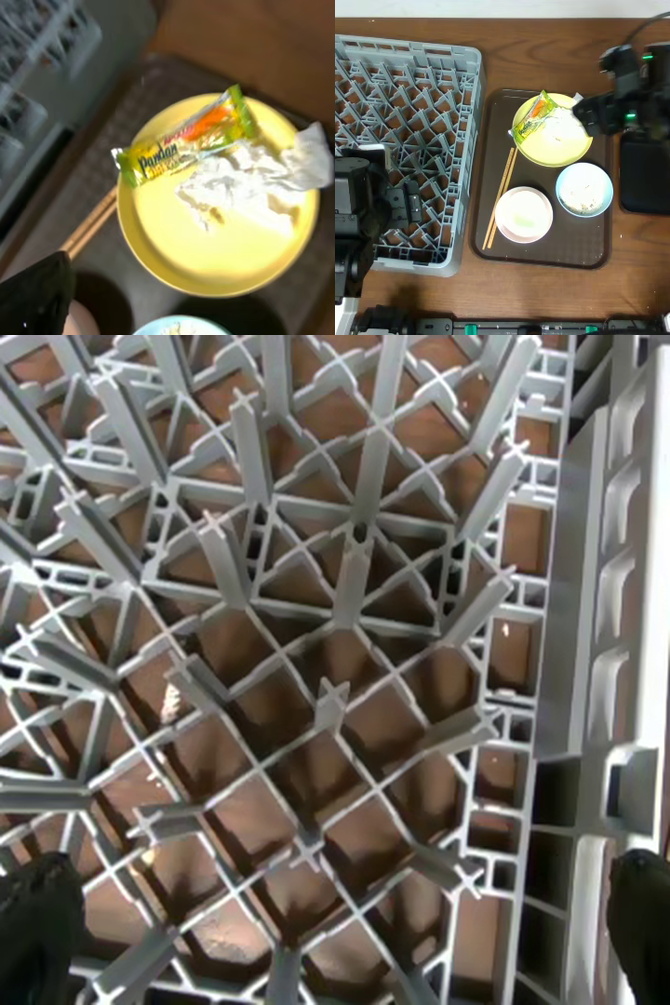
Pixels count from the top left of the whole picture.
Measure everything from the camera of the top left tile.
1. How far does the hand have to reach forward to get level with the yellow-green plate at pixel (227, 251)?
14.7 centimetres
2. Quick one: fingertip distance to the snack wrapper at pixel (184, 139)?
20.7 centimetres
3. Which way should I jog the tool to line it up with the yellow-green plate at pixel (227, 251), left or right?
Right
